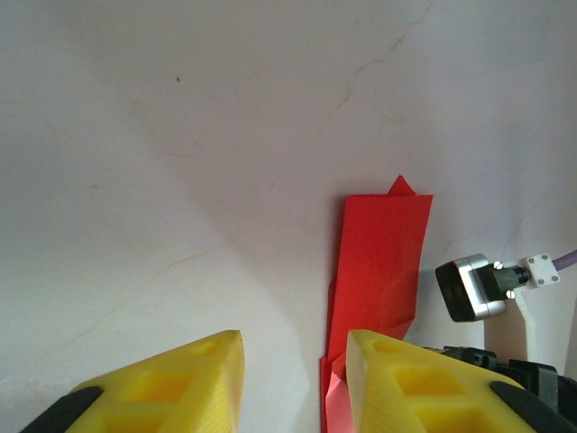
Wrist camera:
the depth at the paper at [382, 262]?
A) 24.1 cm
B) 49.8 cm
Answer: A
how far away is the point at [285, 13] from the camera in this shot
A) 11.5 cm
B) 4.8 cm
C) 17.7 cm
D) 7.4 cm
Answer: C
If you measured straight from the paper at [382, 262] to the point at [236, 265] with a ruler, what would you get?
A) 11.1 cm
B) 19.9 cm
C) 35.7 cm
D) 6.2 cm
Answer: A
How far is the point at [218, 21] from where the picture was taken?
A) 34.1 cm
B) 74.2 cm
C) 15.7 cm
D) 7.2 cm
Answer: C
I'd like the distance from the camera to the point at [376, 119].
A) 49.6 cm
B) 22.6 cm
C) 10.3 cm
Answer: B
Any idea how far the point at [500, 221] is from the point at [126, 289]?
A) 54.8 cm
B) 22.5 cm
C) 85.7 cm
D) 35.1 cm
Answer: D
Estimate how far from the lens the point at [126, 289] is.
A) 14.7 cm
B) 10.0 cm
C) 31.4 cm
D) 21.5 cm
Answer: A
